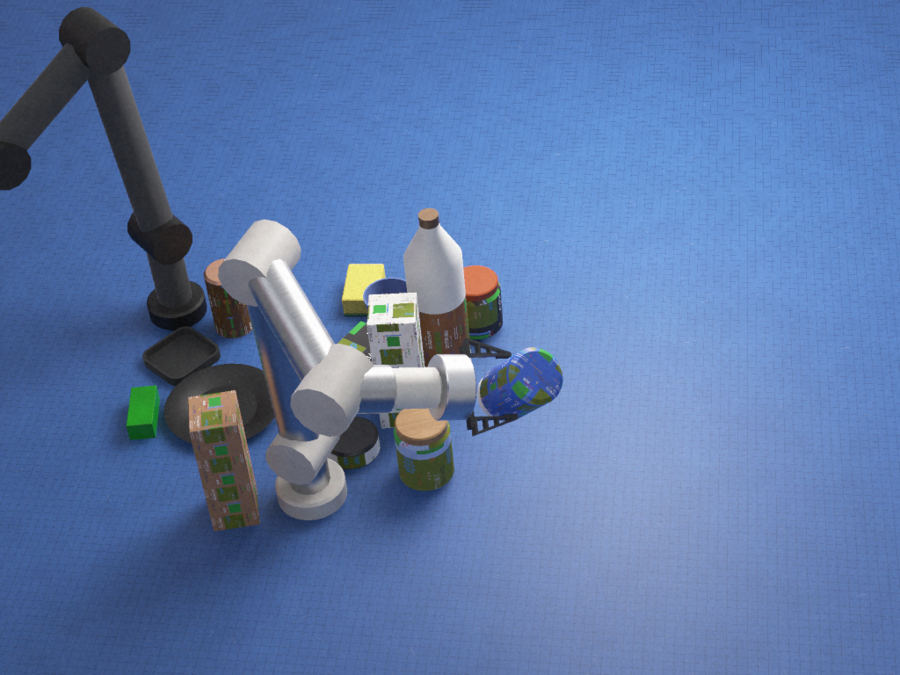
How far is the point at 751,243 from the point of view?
287.2 cm

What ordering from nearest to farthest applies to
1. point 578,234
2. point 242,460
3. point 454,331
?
point 242,460
point 454,331
point 578,234

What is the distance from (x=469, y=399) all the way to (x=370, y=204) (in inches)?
38.36

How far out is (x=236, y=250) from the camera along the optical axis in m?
2.192

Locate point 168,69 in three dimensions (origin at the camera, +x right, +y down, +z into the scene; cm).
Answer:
(-56.2, -53.4, 340.4)

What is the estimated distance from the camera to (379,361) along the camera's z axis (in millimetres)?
2515

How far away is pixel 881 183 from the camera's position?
9.737 ft

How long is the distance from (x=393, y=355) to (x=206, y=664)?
1.716 ft

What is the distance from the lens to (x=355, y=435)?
2.554m

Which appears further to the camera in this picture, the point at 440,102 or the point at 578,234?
the point at 440,102

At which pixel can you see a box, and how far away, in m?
(143, 412), 2.628 m

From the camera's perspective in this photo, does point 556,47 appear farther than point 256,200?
Yes

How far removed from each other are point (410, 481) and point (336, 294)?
473mm

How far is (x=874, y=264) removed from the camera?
2.810 meters

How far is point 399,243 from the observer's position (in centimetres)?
294.1

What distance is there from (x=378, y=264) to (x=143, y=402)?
46.3 cm

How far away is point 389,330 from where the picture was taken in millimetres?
2474

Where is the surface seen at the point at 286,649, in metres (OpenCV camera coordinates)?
(-0.222, 0.423, 2.310)
